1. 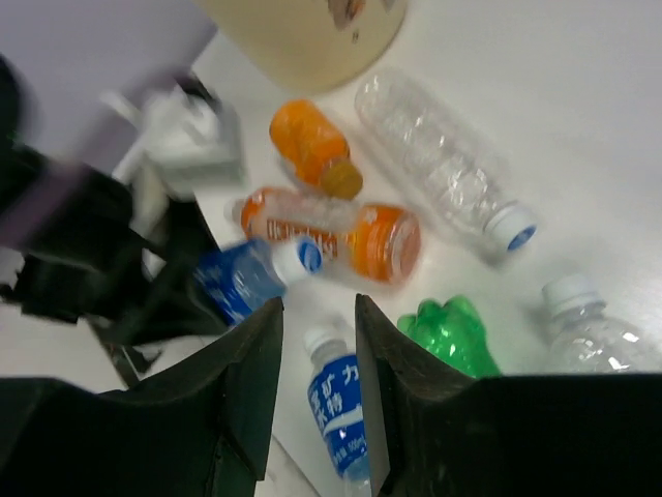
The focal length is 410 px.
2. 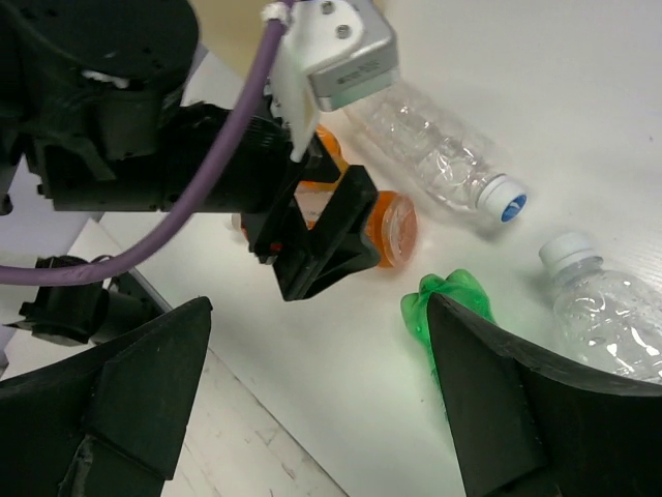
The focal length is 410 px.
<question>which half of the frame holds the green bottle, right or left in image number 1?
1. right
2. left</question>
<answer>1</answer>
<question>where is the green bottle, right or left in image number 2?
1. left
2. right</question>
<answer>2</answer>
